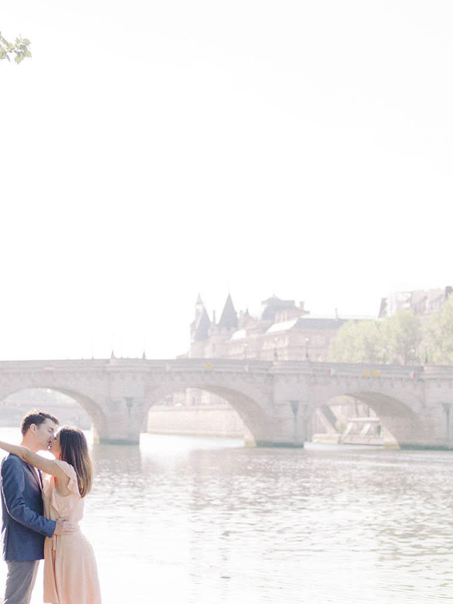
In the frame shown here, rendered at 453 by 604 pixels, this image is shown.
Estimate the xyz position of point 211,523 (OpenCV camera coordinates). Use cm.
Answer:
(-31, 468, 2542)

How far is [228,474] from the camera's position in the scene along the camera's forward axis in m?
47.1

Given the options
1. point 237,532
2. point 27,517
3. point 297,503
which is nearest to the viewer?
point 27,517

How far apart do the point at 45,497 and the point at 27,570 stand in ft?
1.66

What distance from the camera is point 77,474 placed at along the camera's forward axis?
26.0ft

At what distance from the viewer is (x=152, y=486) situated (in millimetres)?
38651

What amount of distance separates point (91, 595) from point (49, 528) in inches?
21.3

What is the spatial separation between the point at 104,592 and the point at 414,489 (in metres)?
24.5

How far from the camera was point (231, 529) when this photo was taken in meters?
24.1

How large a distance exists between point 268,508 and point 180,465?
25.6m

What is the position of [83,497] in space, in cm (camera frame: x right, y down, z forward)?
(-96, 132, 811)

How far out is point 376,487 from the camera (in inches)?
1543

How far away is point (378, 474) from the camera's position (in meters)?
48.9

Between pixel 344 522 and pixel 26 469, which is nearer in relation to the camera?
pixel 26 469

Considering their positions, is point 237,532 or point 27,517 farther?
point 237,532

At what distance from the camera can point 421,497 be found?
34.9 metres

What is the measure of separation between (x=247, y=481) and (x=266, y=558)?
22.8 metres

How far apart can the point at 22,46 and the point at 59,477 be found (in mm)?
5496

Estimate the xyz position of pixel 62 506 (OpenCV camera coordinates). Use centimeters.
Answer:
(-108, 135, 792)

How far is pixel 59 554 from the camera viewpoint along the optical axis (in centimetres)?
796

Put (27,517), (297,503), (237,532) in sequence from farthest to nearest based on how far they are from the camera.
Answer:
1. (297,503)
2. (237,532)
3. (27,517)

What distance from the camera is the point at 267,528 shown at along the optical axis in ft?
79.6
